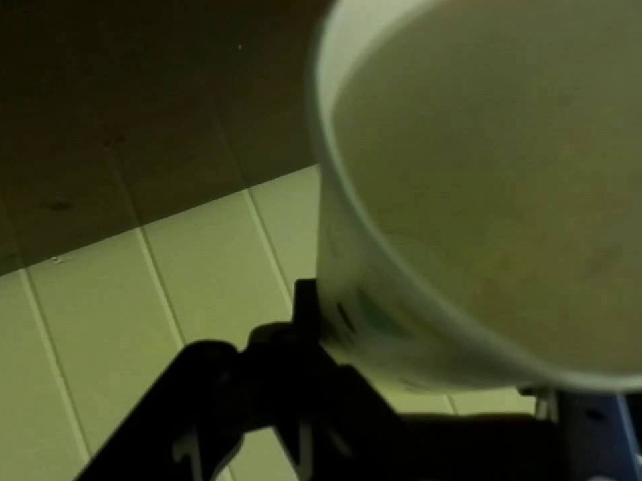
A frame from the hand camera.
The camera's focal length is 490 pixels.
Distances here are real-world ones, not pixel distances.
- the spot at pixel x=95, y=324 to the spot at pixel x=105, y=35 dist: 0.246 metres.
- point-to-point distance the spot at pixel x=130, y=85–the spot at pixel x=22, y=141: 0.048 metres.
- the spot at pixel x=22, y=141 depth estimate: 0.185 metres.
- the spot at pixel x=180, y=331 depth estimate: 0.343 metres.
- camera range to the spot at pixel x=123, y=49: 0.156 metres.
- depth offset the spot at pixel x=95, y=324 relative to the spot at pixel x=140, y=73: 0.168 metres.
